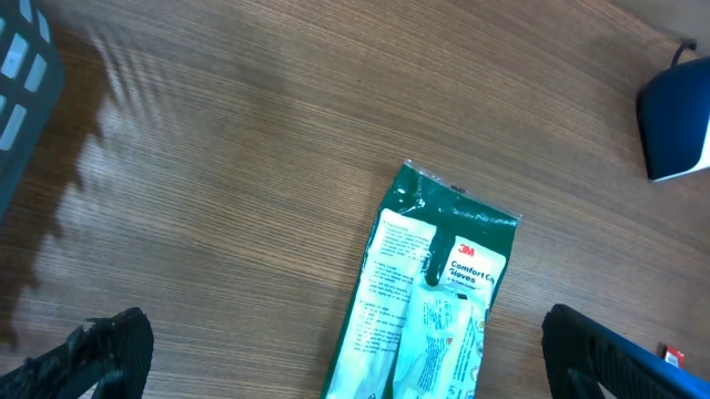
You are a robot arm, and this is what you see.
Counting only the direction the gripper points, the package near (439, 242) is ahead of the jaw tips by 7.7 inches.
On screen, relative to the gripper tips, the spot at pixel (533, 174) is higher.
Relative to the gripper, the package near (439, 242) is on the right.
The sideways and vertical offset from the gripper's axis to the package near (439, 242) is 2.9 inches to the right and 3.9 inches down.
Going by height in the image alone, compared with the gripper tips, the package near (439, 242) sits higher.
